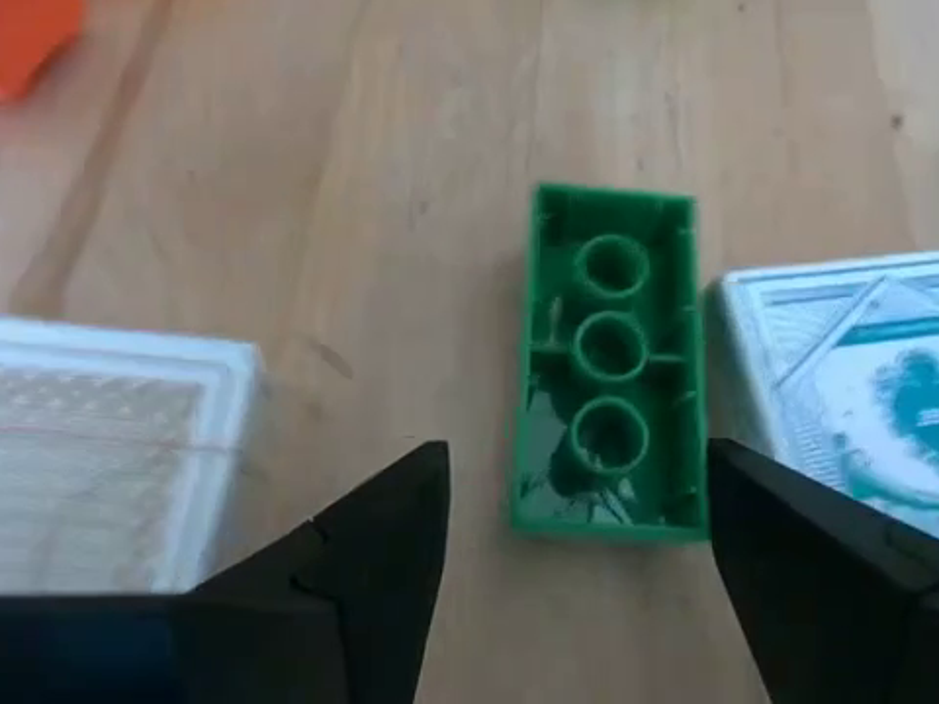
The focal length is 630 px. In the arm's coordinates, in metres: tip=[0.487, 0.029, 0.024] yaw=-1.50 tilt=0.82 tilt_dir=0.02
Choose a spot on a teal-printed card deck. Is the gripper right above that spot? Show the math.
Teal-printed card deck: pixel (918, 409)
Where the gripper would land: (573, 463)
Offset right in the picture ≈ 0.062 m
Offset up in the picture ≈ 0.010 m
Picture right, in the arm's axes = (cos(yaw), sin(yaw)) = (cos(-1.50), sin(-1.50)) = (0.071, -0.997)
Picture up, in the arm's axes = (-sin(yaw), cos(yaw)) = (0.997, 0.071)
Move = offset right × picture right + offset up × picture up = 0.062 × (0.071, -0.997) + 0.010 × (0.997, 0.071) = (0.014, -0.061) m
Target = tip + move = (0.487, 0.029) + (0.014, -0.061) = (0.501, -0.032) m
Distance to move = √(0.014² + (-0.061)²) = 0.063 m
Lined up (within 0.02 m)? 0.063 ≥ 0.02, so no
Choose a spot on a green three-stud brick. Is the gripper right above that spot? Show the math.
Green three-stud brick: pixel (611, 362)
Where the gripper would land: (573, 463)
Offset right in the picture ≈ 0.007 m
Offset up in the picture ≈ 0.019 m
Picture right, in the arm's axes = (cos(yaw), sin(yaw)) = (cos(-1.50), sin(-1.50)) = (0.071, -0.997)
Picture up, in the arm's axes = (-sin(yaw), cos(yaw)) = (0.997, 0.071)
Move = offset right × picture right + offset up × picture up = 0.007 × (0.071, -0.997) + 0.019 × (0.997, 0.071) = (0.019, -0.006) m
Target = tip + move = (0.487, 0.029) + (0.019, -0.006) = (0.506, 0.023) m
Distance to move = √(0.019² + (-0.006)²) = 0.01992 m
Lined up (within 0.02 m)? 0.01992 < 0.02, so yes
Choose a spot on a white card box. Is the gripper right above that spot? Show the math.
White card box: pixel (59, 450)
Where the gripper would land: (573, 463)
Offset right in the picture ≈ -0.082 m
Offset up in the picture ≈ -0.002 m
Picture right, in the arm's axes = (cos(yaw), sin(yaw)) = (cos(-1.50), sin(-1.50)) = (0.071, -0.997)
Picture up, in the arm's axes = (-sin(yaw), cos(yaw)) = (0.997, 0.071)
Move = offset right × picture right + offset up × picture up = -0.082 × (0.071, -0.997) + (-0.002) × (0.997, 0.071) = (-0.008, 0.082) m
Target = tip + move = (0.487, 0.029) + (-0.008, 0.082) = (0.479, 0.111) m
Distance to move = √((-0.008)² + 0.082²) = 0.082 m
Lined up (within 0.02 m)? 0.082 ≥ 0.02, so no
